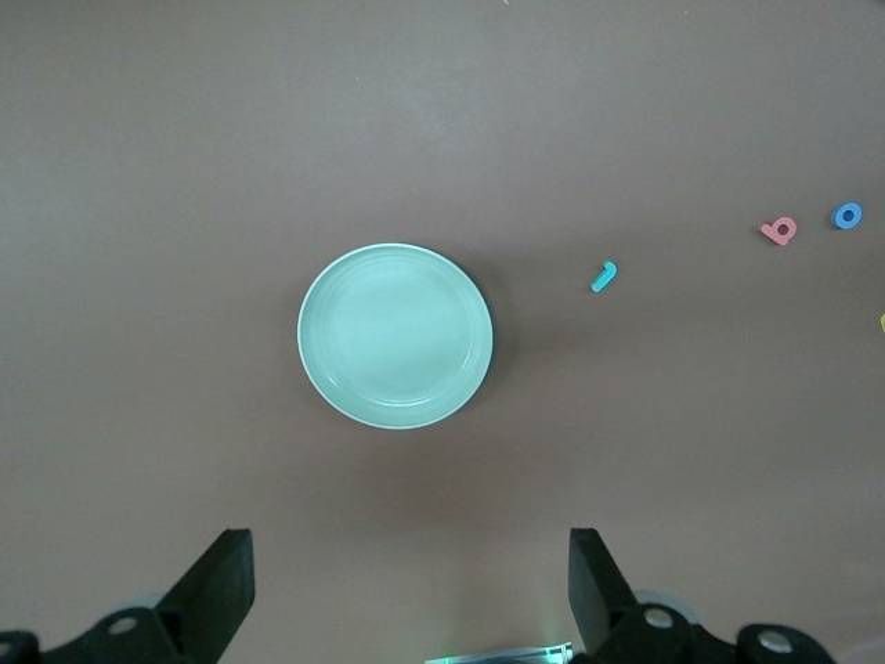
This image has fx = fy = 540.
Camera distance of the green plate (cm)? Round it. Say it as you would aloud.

fifty-six centimetres

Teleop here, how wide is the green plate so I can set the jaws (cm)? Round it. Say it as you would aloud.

twenty centimetres

